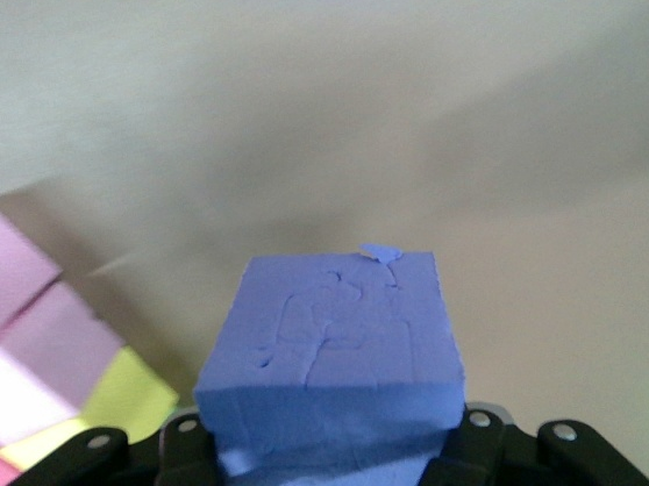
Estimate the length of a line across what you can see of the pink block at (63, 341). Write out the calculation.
True size: about 6.0 cm
Opposite edges: (24, 311), (102, 371)
Size in pixels = sqrt((102 - 24)^2 + (371 - 311)^2) = 98 px
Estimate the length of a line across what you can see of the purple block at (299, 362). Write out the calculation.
True size: about 6.0 cm
Opposite edges: (202, 368), (459, 353)
Size in pixels = sqrt((459 - 202)^2 + (368 - 353)^2) = 257 px
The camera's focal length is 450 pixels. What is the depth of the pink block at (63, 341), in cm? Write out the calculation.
Distance = focal length * true size / size in pixels = 450 * 6.0 / 98 = 27.6 cm
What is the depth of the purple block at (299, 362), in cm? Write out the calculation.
Distance = focal length * true size / size in pixels = 450 * 6.0 / 257 = 10.5 cm
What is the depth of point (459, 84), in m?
0.237
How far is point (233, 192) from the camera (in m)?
0.264
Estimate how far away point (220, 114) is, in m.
0.243
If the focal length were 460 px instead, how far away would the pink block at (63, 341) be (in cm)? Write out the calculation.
Distance = focal length * true size / size in pixels = 460 * 6.0 / 98 = 28.2 cm
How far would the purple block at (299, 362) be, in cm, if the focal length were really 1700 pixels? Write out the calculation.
Distance = focal length * true size / size in pixels = 1700 * 6.0 / 257 = 39.7 cm
